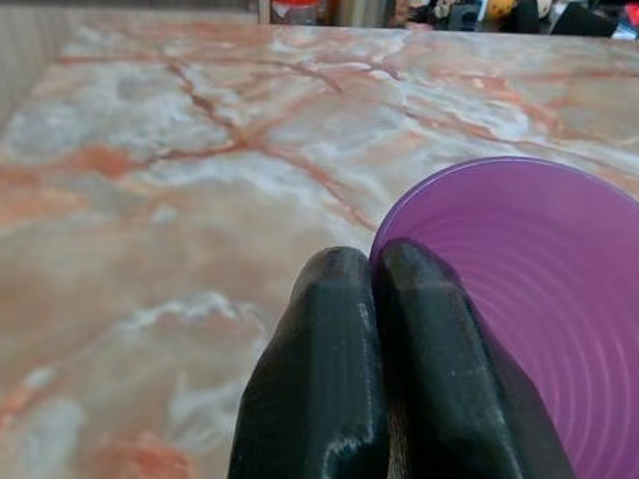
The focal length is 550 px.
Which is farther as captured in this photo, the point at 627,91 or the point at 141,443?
the point at 627,91

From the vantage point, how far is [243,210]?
15.14 inches

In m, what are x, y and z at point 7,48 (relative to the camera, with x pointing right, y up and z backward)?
(-0.480, 0.295, -0.837)

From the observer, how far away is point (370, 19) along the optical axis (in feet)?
3.545

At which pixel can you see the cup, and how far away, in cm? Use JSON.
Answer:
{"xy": [593, 336], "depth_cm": 12.6}

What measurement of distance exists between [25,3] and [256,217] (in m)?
0.666

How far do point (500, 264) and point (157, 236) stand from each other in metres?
0.268

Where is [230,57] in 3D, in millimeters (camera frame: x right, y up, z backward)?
(-101, 207, -618)

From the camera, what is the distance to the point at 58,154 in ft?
1.405

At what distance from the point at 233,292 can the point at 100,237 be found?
0.101 m

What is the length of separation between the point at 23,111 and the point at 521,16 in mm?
1144

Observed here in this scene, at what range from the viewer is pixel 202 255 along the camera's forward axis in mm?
345

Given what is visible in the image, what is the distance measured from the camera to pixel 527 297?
13.5 centimetres

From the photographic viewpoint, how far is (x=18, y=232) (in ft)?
1.157

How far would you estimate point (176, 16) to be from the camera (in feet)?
2.715

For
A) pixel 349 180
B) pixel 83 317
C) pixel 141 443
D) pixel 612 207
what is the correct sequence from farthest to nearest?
1. pixel 349 180
2. pixel 83 317
3. pixel 141 443
4. pixel 612 207

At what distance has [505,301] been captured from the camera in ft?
0.447

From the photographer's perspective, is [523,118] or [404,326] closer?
[404,326]
